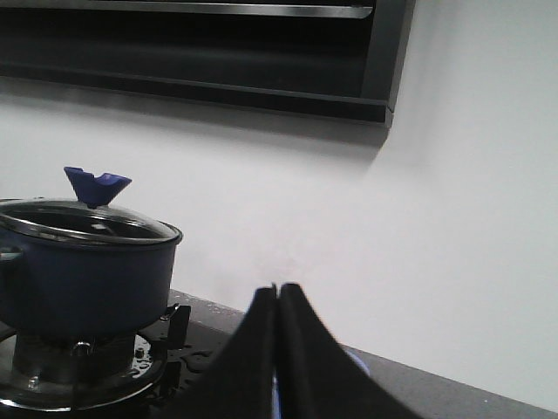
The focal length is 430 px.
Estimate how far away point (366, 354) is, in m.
0.583
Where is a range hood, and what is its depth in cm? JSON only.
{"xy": [310, 57], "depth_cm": 57.5}
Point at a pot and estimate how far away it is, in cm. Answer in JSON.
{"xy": [85, 265], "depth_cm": 35.3}
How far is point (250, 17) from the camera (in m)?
0.581
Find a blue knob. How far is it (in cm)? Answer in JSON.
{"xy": [96, 192], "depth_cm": 40.6}
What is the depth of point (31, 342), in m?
0.375
